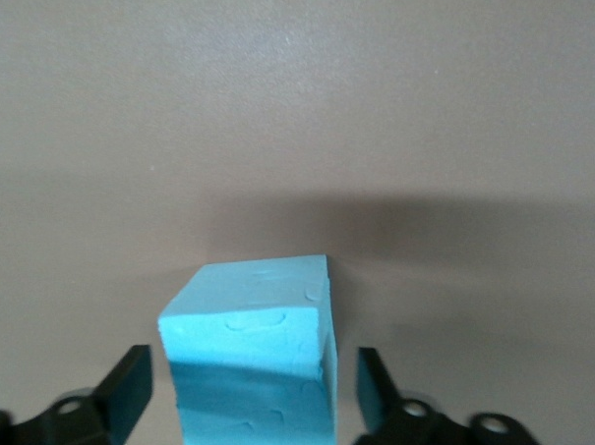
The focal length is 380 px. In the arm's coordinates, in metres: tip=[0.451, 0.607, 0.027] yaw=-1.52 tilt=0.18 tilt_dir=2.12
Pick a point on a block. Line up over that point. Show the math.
Block: at (246, 331)
Spot straight below the gripper: (257, 358)
Offset right in the image ≈ 0.002 m
Offset up in the image ≈ 0.027 m
Image right, in the arm's axes = (cos(yaw), sin(yaw)) = (cos(-1.52), sin(-1.52)) = (0.051, -0.999)
Image up, in the arm's axes = (-sin(yaw), cos(yaw)) = (0.999, 0.051)
Move = offset right × image right + offset up × image up = 0.002 × (0.051, -0.999) + 0.027 × (0.999, 0.051) = (0.027, -0.001) m
Goal = tip + move = (0.451, 0.607) + (0.027, -0.001) = (0.478, 0.606) m
Distance to move = √(0.027² + (-0.001)²) = 0.027 m
Lined up before moving (within 0.02 m)? 0.027 ≥ 0.02, so no
